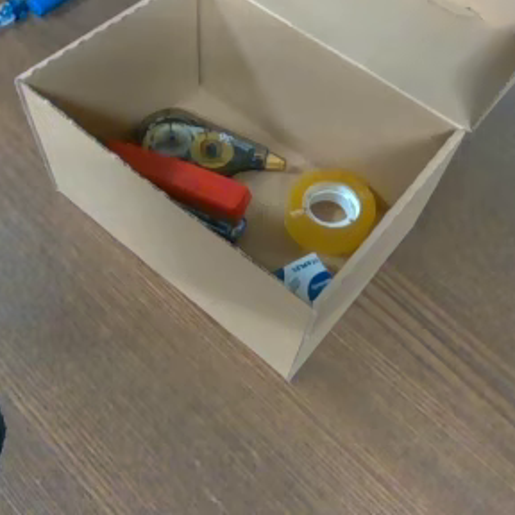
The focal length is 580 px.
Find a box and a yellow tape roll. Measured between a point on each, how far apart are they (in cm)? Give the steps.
Box: at (349, 29), depth ≈ 34.4 cm
Yellow tape roll: at (329, 235), depth ≈ 35.8 cm
Difference across the image ≈ 12.3 cm
Depth difference = 35.8 − 34.4 = 1.4 cm
Straight-line distance = √(difference across the image² + depth difference²) = √(12.3² + 1.4²) = 12.4 cm
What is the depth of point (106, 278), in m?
0.344
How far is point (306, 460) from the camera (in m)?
0.298
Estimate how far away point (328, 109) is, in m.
0.357
